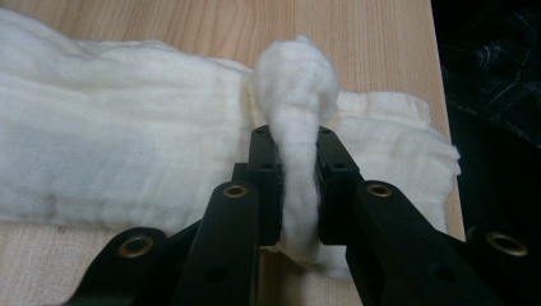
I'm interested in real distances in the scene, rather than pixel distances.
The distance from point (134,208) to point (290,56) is 6.9 centimeters.
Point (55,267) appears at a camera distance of 8.8 centimeters.
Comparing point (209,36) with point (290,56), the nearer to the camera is point (290,56).
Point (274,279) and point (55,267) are 7.2 centimeters apart.
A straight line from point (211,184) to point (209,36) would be 7.1 centimeters long.
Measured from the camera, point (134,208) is 8.8 centimeters away.
